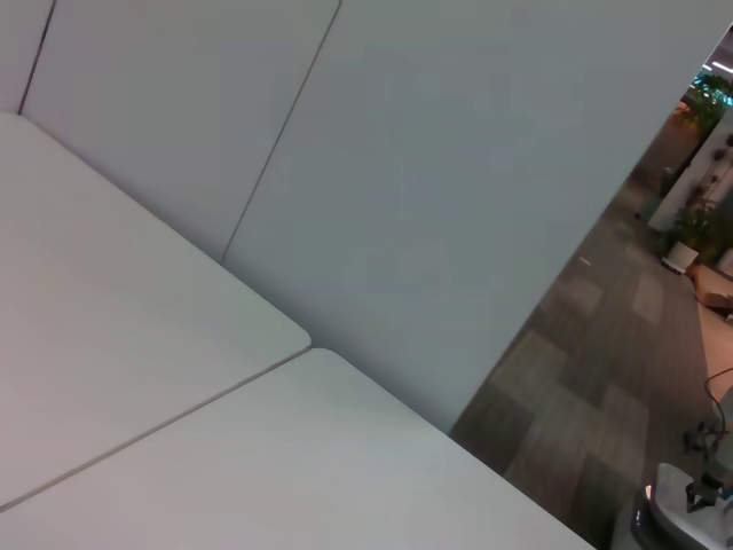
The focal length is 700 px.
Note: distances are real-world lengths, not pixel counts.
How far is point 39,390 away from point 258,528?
21.8cm

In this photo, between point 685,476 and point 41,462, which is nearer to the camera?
point 41,462

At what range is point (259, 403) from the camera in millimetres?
719

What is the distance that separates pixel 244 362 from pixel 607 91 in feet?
1.561

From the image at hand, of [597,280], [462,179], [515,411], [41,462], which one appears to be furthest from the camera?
[597,280]

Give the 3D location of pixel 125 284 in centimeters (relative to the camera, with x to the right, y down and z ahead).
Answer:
(-26.5, 0.7, 79.6)

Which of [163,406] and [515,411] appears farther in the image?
[515,411]

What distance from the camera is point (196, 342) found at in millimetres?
762

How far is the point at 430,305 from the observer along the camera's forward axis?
847mm

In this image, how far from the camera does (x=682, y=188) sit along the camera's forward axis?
5.733 m

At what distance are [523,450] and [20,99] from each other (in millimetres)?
1821

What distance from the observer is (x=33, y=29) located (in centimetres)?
98.9

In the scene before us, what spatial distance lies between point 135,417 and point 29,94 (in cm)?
64.2

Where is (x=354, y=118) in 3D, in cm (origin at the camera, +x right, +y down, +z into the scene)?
(-0.5, -19.1, 83.2)

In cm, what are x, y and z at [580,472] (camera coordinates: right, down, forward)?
(73.4, 64.5, 233.5)

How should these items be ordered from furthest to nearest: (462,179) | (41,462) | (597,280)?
(597,280), (462,179), (41,462)

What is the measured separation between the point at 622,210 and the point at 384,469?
6.348 m

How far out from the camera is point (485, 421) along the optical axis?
7.681ft

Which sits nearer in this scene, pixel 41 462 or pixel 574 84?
pixel 41 462

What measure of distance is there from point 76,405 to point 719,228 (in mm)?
5979

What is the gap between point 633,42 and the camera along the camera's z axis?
0.692 m

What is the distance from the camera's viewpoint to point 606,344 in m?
3.570

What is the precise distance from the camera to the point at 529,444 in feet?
7.703
